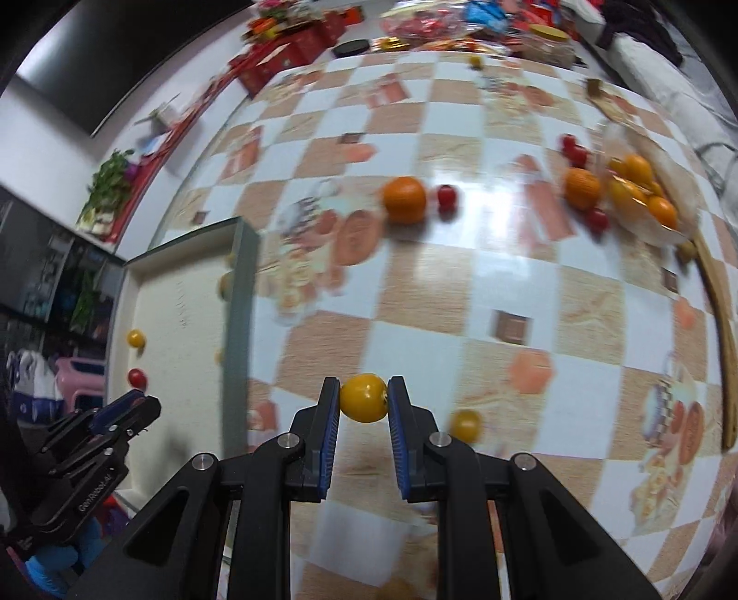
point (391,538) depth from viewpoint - 14.8 cm
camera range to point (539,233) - 17.8 cm
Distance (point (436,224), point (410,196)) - 3.4 cm
